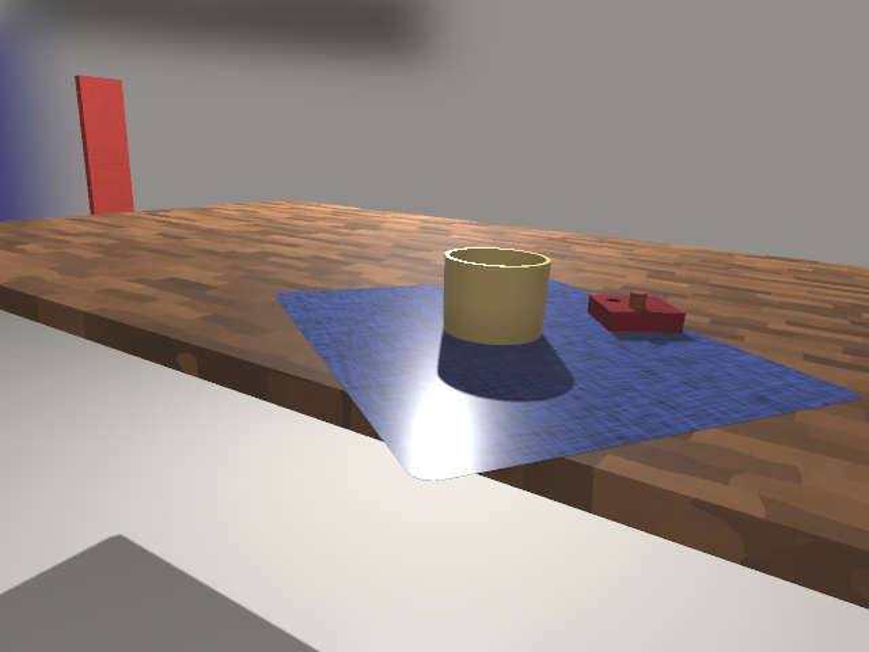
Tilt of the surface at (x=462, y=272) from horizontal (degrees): 90 deg
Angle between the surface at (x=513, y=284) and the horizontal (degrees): 89 deg
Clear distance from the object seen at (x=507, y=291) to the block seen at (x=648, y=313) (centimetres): 6.9 cm
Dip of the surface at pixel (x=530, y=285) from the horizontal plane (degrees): 89 deg
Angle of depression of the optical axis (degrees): 17 deg
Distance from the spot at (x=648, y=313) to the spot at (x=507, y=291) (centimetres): 16.5 cm
